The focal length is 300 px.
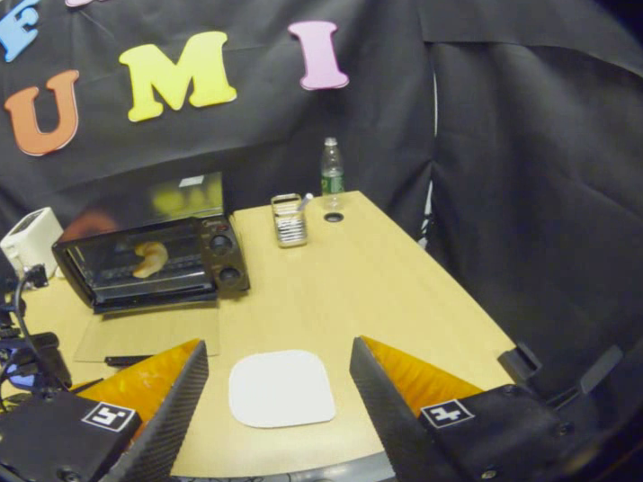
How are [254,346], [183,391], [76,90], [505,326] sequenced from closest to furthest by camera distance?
[183,391]
[254,346]
[76,90]
[505,326]

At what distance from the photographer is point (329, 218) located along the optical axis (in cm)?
78.7

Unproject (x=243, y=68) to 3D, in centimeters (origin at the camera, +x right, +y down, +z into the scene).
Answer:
(-22.1, -61.4, 72.2)

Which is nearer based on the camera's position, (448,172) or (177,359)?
(177,359)

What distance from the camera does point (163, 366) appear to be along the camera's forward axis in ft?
0.34

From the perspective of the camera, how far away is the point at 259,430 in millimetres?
306

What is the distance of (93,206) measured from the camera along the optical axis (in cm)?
50.0

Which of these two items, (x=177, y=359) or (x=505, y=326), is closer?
(x=177, y=359)

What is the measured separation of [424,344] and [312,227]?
45.5 cm

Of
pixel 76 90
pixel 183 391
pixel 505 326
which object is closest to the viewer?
pixel 183 391

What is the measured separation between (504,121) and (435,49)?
1.370ft

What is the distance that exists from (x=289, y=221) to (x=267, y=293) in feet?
0.71

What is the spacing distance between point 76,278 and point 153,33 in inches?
33.46

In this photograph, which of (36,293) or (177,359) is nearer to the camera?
(177,359)

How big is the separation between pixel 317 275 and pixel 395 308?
18.1 cm

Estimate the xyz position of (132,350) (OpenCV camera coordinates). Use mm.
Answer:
(-322, 225, 389)

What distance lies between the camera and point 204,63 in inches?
26.53

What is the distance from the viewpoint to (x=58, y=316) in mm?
417

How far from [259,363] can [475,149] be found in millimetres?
958

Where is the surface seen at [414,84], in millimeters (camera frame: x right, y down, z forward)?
(377, -655, 888)

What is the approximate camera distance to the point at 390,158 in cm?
103.2

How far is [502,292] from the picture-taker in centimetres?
87.2

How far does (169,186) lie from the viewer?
0.56 m
